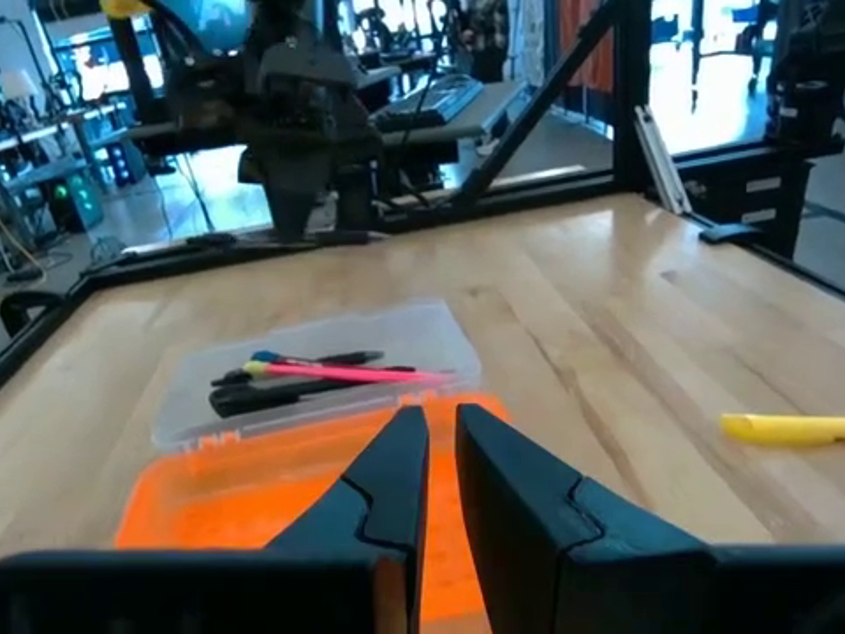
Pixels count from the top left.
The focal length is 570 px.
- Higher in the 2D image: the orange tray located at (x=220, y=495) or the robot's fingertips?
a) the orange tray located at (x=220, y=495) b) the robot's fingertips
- b)
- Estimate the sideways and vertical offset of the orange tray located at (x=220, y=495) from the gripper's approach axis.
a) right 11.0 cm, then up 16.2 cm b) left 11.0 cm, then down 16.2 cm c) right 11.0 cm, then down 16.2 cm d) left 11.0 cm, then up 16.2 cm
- b)
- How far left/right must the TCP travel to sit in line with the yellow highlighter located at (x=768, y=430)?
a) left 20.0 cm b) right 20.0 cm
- b)
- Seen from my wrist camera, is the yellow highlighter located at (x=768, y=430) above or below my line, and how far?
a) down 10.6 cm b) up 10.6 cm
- a)
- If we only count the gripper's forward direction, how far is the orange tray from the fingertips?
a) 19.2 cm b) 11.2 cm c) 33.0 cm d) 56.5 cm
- a)
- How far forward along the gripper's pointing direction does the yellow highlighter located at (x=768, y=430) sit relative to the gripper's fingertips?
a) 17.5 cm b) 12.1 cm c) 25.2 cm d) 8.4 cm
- a)
